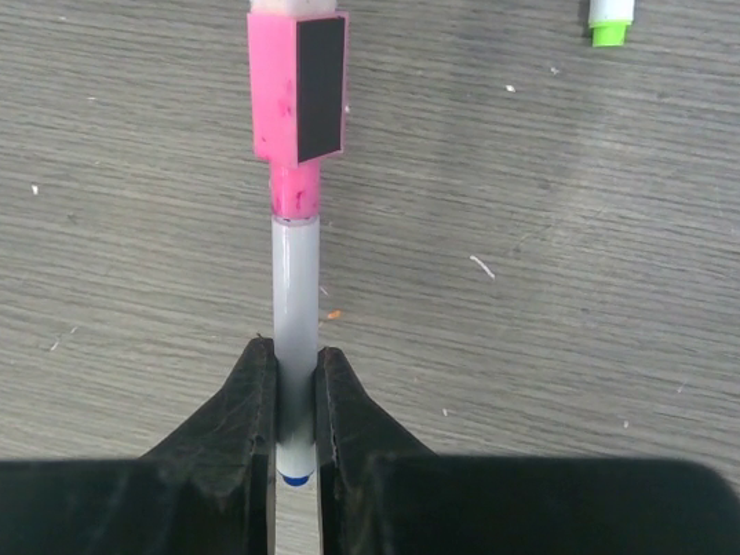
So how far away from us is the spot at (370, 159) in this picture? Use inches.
6.9 in.

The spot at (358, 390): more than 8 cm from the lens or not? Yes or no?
Yes.

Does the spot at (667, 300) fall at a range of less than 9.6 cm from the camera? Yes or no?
No.

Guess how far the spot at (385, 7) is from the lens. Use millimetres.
161 mm.

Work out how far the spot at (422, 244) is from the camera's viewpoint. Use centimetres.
18.1 cm.

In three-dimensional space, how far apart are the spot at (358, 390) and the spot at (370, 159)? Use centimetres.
8.4 cm.

